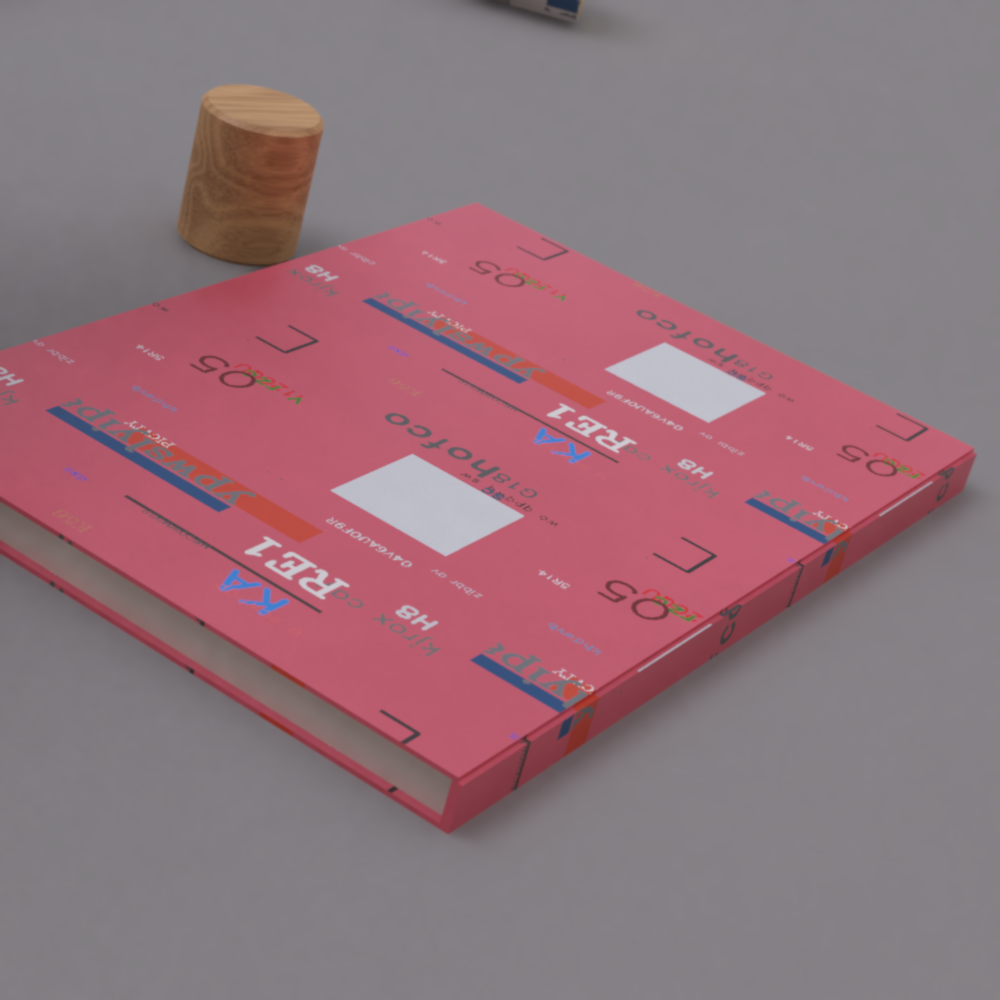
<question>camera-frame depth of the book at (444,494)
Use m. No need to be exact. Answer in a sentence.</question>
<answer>In this image, the depth of the book at (444,494) is roughly 0.46 m.</answer>
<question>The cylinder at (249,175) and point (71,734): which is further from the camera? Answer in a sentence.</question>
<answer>Between the cylinder at (249,175) and point (71,734), the greater distance from the camera belongs to the cylinder at (249,175).</answer>
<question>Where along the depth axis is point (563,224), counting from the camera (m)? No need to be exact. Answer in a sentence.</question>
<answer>The image puts point (563,224) at a depth of 0.63 m.</answer>
